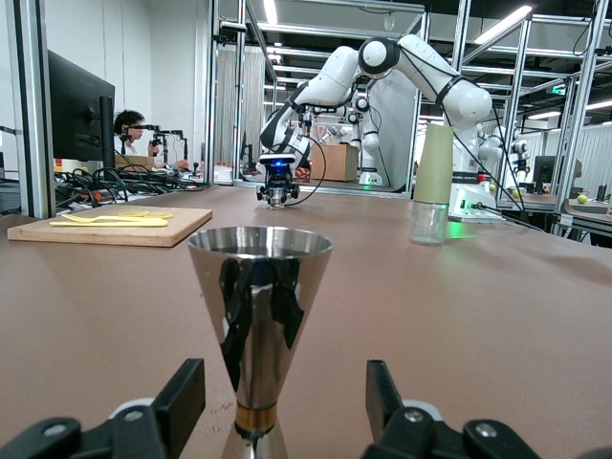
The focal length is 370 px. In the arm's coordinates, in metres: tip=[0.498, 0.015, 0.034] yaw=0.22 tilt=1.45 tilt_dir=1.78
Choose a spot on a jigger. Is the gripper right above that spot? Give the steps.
Jigger: at (260, 274)
Where the gripper would land: (283, 426)
Error right in the image ≈ -0.007 m
Error up in the image ≈ -0.048 m (measured in the arm's xy plane; from this camera angle, the point appears above the landing spot)
Image right, in the arm's axes = (cos(yaw), sin(yaw)) = (cos(0.22), sin(0.22)) = (0.976, 0.218)
Image up, in the arm's axes = (-sin(yaw), cos(yaw)) = (-0.218, 0.976)
Move = error right * image right + error up * image up = -0.007 * (0.976, 0.218) + (-0.048) * (-0.218, 0.976) = (0.004, -0.048) m
Target = tip + move = (0.498, 0.015) + (0.004, -0.048) = (0.502, -0.033) m
Distance to move = sqrt(0.004^2 + (-0.048)^2) = 0.048 m
Lined up (within 0.02 m)? 0.048 >= 0.02, so no
